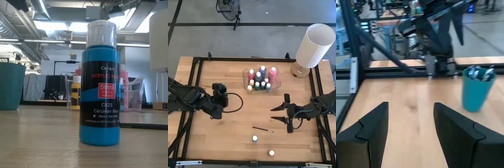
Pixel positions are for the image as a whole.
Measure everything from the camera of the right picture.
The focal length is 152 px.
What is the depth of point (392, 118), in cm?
47.6
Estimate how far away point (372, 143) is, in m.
0.064
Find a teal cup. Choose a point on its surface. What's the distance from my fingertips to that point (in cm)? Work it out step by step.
Where the fingertips would meet: at (413, 108), depth: about 10.9 cm
Teal cup: at (477, 95), depth: about 42.9 cm
Ahead = object depth - fingertip depth = 42.9 - 10.9 = 32.0 cm
Right of the fingertips: about 21.4 cm
Down from the fingertips: about 1.6 cm
Distance = sqrt(ahead^2 + right^2 + down^2) = sqrt(32.0^2 + 21.4^2 + 1.6^2) = 38.5 cm
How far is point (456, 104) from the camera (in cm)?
50.9
